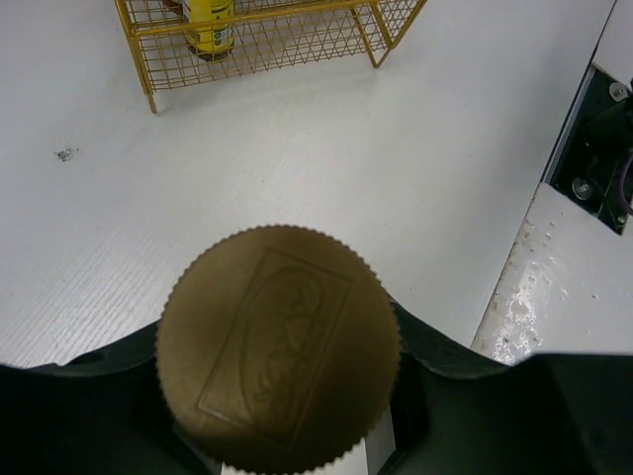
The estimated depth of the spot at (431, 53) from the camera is 464 mm.
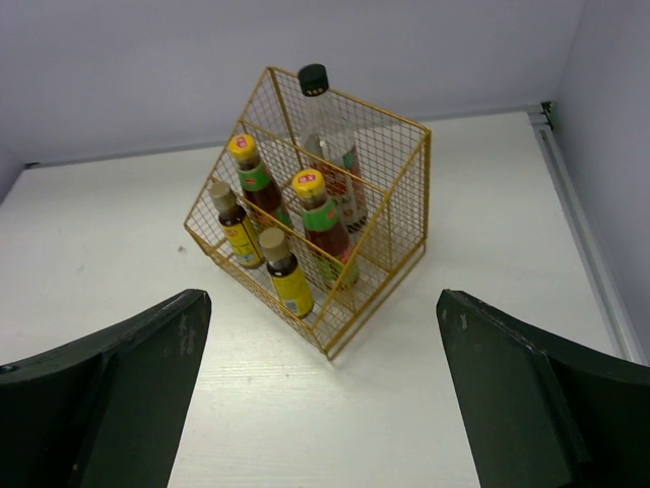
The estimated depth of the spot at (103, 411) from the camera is 81 mm.
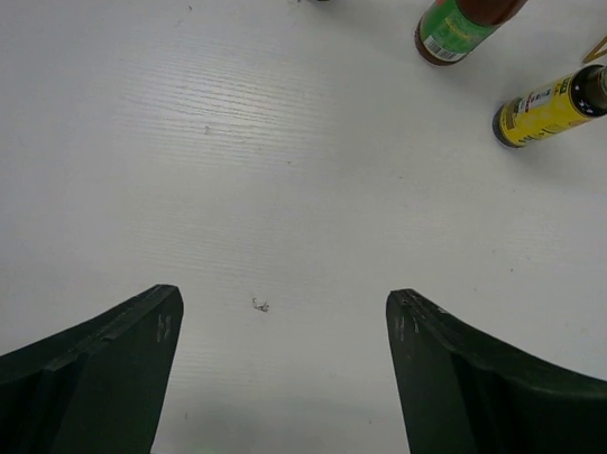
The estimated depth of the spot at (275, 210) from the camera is 387 mm.
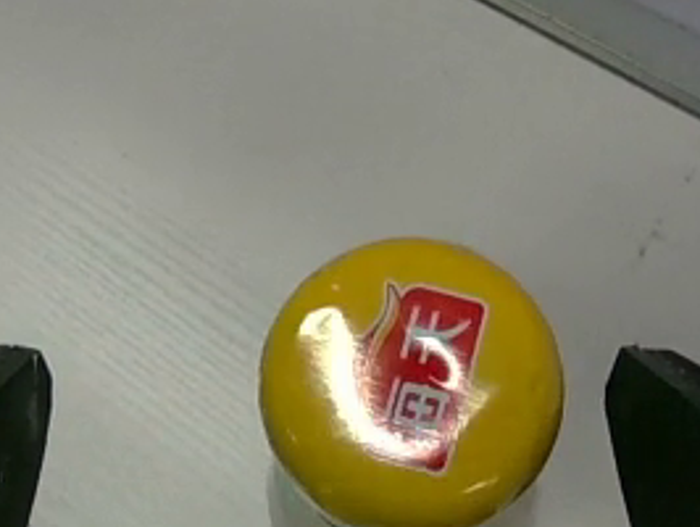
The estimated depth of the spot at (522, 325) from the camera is 113 mm.
